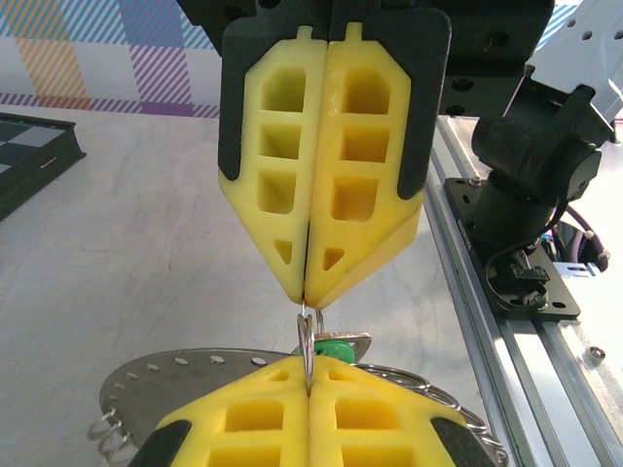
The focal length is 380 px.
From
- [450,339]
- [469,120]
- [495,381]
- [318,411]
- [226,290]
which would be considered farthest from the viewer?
[469,120]

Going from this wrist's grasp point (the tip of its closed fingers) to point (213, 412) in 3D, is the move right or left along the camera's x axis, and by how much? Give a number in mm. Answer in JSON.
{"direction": "left", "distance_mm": 17}

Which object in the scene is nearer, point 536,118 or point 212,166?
point 536,118

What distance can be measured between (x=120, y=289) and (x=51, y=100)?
518 millimetres

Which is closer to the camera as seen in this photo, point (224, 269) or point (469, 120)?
point (224, 269)

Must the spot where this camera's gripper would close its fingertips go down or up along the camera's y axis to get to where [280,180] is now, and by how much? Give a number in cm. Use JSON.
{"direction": "up", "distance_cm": 4.8}

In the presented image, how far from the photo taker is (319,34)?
0.09 meters

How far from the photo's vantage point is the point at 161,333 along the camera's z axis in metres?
0.28

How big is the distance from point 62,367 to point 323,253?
0.26 m

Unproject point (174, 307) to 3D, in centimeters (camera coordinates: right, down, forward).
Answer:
(-10.4, 5.8, 30.2)

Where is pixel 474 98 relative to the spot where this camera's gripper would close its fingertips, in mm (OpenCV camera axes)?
(55, -80, 33)

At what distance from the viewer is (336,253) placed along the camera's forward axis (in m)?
0.09

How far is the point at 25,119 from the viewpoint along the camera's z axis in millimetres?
446

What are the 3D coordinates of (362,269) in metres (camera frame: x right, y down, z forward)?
(0.013, 0.008, 0.091)

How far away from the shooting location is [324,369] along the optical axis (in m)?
0.08

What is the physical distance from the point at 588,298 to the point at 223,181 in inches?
14.31

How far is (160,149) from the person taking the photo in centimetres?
49.3

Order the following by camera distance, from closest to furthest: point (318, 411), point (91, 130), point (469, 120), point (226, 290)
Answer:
point (318, 411), point (226, 290), point (91, 130), point (469, 120)

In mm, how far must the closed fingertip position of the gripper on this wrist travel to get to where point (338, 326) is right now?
207

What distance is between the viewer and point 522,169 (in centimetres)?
29.1

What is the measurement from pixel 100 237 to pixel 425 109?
1.168 ft

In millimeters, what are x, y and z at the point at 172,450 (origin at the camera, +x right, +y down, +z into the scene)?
(-20, 32, 56)

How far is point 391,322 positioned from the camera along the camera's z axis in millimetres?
302

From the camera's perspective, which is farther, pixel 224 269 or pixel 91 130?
pixel 91 130

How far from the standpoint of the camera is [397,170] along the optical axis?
0.08m

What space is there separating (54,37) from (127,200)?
37.9 cm

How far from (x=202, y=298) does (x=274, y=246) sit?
0.24 metres
